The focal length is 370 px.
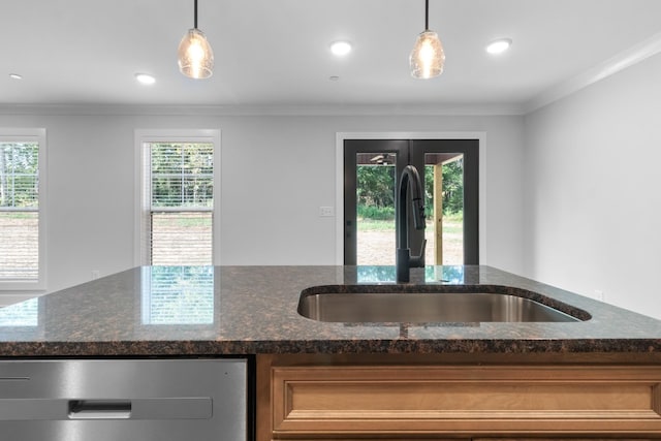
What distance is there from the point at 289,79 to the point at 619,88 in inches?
108

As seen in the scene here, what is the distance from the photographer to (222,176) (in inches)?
168

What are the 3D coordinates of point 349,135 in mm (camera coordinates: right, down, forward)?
(222, -985, 4270)

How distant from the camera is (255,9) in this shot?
2.24 m

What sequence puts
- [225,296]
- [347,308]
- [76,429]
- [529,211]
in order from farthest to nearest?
[529,211] > [347,308] > [225,296] > [76,429]

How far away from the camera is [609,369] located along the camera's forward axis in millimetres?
729

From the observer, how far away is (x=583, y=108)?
335 cm

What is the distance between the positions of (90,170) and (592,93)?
17.2ft

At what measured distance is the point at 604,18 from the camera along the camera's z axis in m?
2.33

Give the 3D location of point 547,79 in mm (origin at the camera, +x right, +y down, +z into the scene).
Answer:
(2010, -1308, 3395)

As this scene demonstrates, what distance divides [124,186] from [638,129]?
4969 mm

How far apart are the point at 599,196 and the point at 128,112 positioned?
16.0 feet

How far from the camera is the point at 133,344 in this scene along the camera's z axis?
72 cm

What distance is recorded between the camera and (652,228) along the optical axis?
8.85 feet

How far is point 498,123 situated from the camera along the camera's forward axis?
429cm

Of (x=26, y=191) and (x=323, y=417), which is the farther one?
(x=26, y=191)

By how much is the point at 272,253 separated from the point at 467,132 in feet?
8.81

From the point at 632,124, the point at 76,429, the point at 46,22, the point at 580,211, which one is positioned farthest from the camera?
the point at 580,211

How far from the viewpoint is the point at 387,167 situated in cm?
435

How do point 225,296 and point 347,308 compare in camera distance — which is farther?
point 347,308

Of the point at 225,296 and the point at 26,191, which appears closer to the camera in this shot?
the point at 225,296

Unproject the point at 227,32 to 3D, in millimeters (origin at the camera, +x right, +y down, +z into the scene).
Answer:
(-707, -1293, 2525)

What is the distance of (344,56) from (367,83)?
2.05 ft
